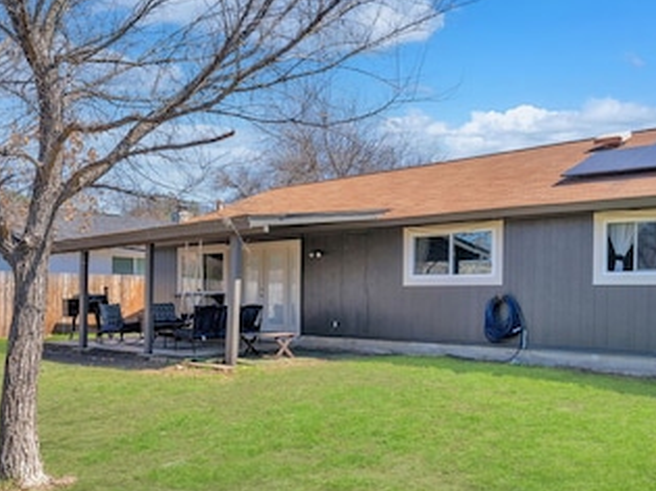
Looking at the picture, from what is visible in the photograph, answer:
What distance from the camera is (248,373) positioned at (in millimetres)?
9367

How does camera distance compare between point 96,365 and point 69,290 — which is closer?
point 96,365

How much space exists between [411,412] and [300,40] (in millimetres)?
3758

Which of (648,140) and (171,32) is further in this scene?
(648,140)

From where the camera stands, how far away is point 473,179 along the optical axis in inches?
512

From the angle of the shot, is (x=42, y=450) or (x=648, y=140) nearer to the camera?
(x=42, y=450)

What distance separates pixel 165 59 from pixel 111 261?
74.4 feet

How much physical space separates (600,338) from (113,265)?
66.8ft

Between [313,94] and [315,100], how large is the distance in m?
0.05

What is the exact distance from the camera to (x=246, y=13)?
4014mm

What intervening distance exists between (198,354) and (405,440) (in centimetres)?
677

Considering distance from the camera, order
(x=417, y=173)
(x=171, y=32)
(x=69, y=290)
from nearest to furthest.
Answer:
(x=171, y=32), (x=417, y=173), (x=69, y=290)

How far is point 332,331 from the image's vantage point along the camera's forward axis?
12878mm

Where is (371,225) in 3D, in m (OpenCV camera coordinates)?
(0.78, -0.32, 12.09)

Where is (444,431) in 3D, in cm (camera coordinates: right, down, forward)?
(101, 161, 573)

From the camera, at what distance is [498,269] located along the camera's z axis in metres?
10.6

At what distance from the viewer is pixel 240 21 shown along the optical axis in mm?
4011

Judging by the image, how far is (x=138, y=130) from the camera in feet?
14.5

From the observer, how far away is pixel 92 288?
18.7 metres

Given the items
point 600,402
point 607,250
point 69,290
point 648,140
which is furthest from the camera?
point 69,290

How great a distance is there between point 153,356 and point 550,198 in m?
6.89

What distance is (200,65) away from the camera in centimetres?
428

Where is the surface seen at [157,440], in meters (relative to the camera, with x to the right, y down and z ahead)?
(-1.46, 1.68, 5.83)
